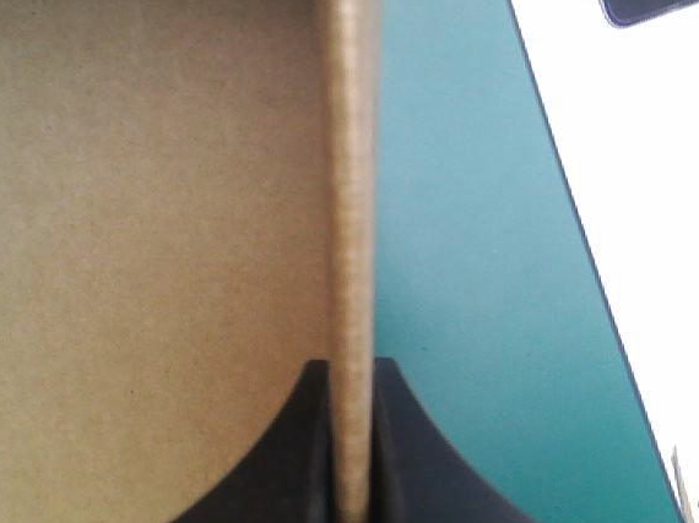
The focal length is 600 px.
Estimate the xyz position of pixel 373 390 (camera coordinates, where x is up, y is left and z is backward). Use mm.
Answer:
(-22, -4, -104)

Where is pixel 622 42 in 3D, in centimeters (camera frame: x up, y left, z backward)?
(10.2, -12.7, -28.3)

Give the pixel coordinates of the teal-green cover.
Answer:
(469,287)

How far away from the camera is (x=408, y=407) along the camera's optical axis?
9.9cm

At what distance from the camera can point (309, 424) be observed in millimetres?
93

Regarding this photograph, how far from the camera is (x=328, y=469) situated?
8.4 cm

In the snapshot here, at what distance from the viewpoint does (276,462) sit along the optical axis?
0.082 meters

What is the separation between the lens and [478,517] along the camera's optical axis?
70 mm

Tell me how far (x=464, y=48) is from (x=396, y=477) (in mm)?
219

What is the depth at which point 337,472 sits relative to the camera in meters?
0.085

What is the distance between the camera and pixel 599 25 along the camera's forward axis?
28.1 centimetres

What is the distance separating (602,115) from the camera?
0.284 m
